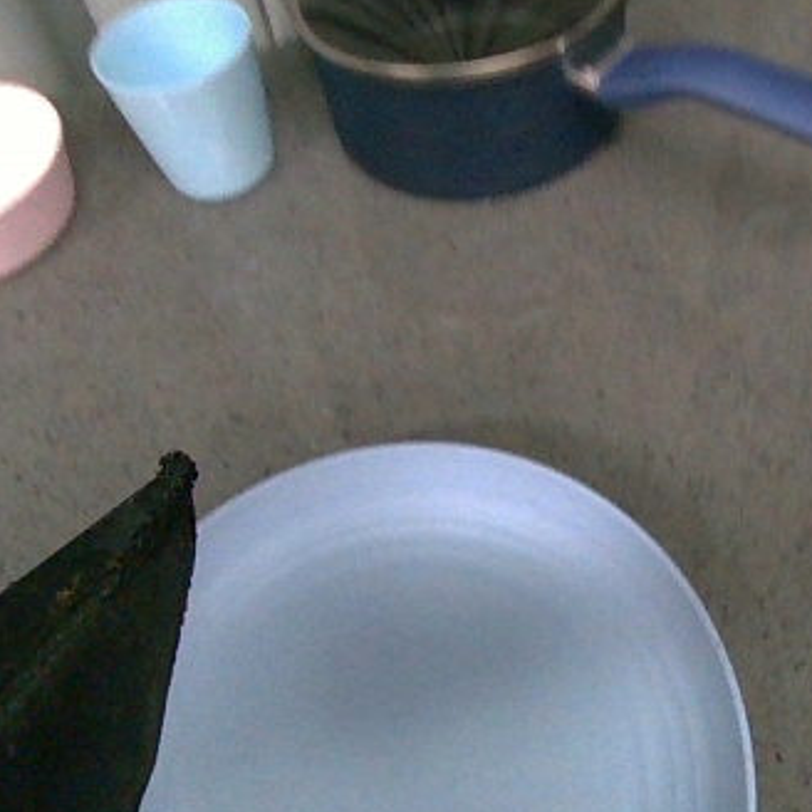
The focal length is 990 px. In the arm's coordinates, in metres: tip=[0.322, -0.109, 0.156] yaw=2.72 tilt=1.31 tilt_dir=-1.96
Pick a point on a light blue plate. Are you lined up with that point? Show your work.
Light blue plate: pixel (441, 669)
Where the gripper would land if lowered straight down: below the picture
Offset right in the picture: about -0.060 m
Offset up in the picture: about 0.087 m
Picture right, in the arm's axes = (cos(yaw), sin(yaw)) = (cos(2.72), sin(2.72)) = (-0.912, 0.409)
Picture up, in the arm's axes = (-sin(yaw), cos(yaw)) = (-0.409, -0.912)
Move = offset right * picture right + offset up * picture up = -0.060 * (-0.912, 0.409) + 0.087 * (-0.409, -0.912) = (0.019, -0.104) m
Target = tip + move = (0.322, -0.109) + (0.019, -0.104) = (0.341, -0.213) m
Distance to move = sqrt(0.019^2 + (-0.104)^2) = 0.106 m
Lined up (within 0.02 m)? 0.106 >= 0.02, so no
